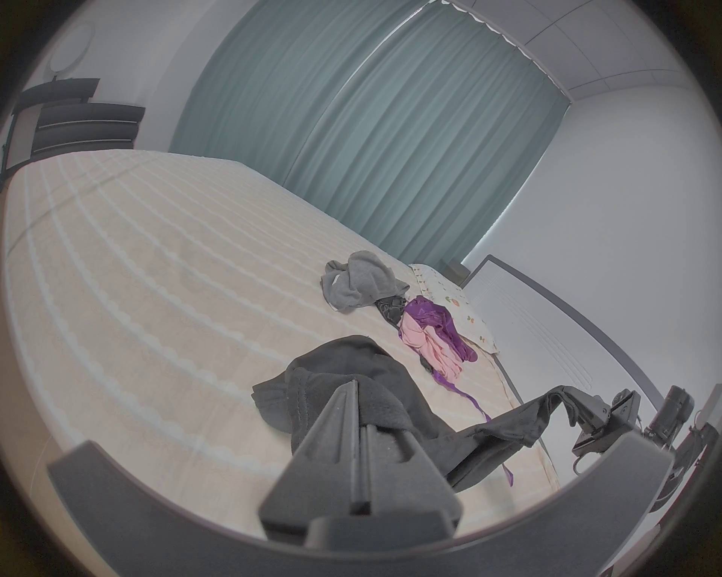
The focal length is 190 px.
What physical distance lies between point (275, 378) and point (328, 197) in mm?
1575

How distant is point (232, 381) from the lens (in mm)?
203

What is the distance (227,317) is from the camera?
266 millimetres

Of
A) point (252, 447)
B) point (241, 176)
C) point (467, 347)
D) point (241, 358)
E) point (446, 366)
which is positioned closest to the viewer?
point (252, 447)

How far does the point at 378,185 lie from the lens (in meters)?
1.461

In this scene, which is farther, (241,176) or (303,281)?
(241,176)

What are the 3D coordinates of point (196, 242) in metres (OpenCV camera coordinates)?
(-0.348, -0.098, 0.335)

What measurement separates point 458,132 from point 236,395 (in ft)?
6.404

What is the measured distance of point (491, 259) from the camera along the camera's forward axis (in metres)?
1.273

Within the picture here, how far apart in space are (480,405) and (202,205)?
100.5 centimetres

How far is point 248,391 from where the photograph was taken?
205 millimetres

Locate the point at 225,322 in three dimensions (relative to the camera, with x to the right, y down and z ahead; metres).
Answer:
(-0.205, 0.052, 0.258)

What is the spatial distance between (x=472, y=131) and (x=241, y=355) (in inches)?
77.93

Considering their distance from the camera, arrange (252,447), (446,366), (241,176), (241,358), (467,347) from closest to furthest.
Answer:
(252,447) < (241,358) < (446,366) < (467,347) < (241,176)

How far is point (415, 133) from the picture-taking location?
1.246m

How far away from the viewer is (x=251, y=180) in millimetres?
938

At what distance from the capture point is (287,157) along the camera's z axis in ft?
4.572

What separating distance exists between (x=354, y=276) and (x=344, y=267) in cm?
12.0

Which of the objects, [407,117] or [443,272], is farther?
[443,272]

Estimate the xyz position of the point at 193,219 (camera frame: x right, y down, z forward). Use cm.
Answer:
(-41.7, -17.4, 38.1)

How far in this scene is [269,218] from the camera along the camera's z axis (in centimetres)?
65.0

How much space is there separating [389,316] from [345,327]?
189 mm

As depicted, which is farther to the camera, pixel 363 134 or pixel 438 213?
pixel 438 213
